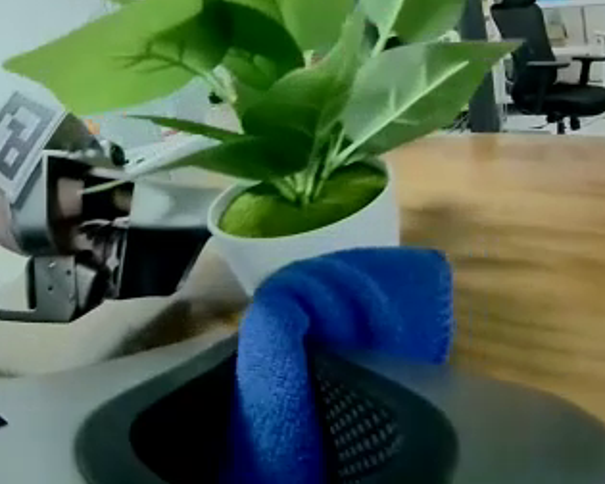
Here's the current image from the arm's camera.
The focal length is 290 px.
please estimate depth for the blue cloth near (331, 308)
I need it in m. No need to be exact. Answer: 0.11 m
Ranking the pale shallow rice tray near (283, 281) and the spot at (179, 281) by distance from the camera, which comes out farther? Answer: no pale shallow rice tray in view
